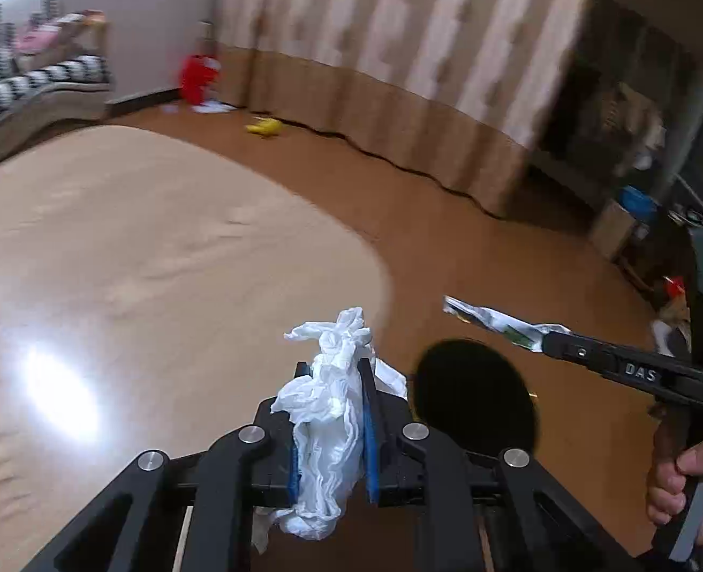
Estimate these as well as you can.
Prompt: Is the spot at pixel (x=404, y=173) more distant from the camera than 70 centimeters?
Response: yes

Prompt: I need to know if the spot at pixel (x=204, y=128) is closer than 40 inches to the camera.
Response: no

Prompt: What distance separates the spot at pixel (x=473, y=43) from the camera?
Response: ~117.2 centimeters

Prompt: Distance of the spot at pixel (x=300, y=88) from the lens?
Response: ~162.9 centimeters

